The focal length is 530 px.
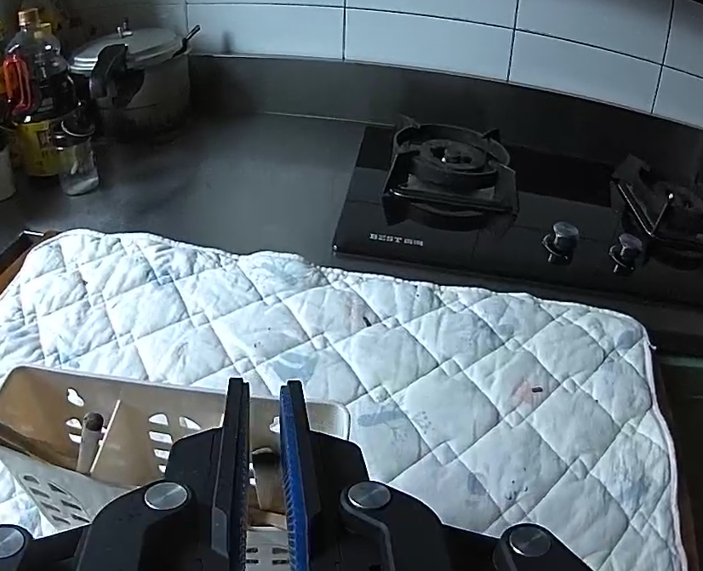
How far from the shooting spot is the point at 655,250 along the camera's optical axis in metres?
0.738

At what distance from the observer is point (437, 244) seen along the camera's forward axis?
0.703 meters

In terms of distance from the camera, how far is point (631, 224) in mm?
803

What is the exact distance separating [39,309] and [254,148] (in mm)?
514

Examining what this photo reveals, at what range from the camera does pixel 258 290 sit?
0.559 meters

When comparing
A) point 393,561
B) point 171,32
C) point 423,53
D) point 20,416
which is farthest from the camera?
point 423,53

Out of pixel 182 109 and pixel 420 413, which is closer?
pixel 420 413

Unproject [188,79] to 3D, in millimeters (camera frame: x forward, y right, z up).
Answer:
(922, -305, 399)

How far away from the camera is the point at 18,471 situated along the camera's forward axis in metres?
0.235

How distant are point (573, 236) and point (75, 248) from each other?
0.664 m

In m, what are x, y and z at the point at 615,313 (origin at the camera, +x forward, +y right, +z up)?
(0.571, 0.318, -0.035)

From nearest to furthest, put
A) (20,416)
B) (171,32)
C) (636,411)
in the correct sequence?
1. (20,416)
2. (636,411)
3. (171,32)

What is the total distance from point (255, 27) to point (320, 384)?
794 millimetres

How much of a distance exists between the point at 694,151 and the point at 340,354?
949mm

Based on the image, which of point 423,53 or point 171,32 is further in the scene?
point 423,53

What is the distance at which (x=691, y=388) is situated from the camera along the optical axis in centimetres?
63.9

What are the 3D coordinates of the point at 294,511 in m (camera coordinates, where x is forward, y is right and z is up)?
(0.083, -0.008, -0.038)

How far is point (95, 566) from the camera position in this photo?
60mm

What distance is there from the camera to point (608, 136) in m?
0.959

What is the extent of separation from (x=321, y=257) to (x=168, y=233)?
0.689 feet

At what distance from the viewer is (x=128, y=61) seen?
77.4cm

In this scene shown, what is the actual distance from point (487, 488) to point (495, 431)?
0.058m
